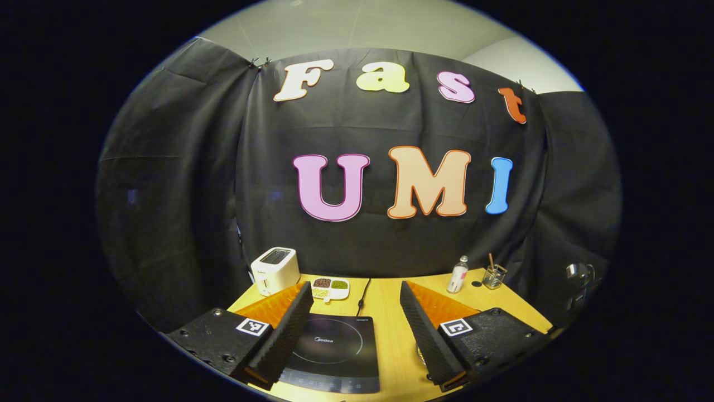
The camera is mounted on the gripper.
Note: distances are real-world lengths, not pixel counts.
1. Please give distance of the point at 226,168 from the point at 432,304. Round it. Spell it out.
Ninety-two centimetres
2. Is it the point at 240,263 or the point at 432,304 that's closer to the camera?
The point at 432,304
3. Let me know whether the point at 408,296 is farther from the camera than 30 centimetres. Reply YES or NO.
NO
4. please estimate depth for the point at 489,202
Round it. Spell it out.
Sixty-one centimetres
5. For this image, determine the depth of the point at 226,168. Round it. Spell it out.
Sixty-seven centimetres
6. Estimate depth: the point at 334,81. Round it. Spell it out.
Sixty centimetres
